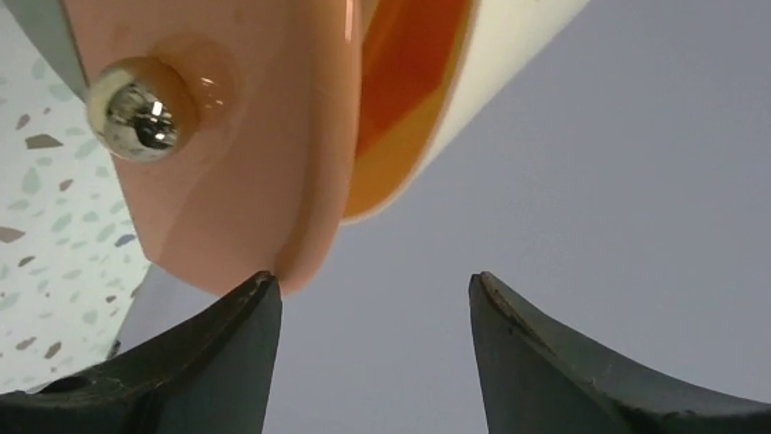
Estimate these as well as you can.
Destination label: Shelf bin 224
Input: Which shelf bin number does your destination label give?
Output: The label gives shelf bin 224.
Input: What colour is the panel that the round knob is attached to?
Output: Pinkish peach
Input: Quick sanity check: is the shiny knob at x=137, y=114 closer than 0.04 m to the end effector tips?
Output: No.
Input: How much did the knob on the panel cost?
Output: I can't tell what the knob cost from this photo.
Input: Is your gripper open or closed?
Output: Open
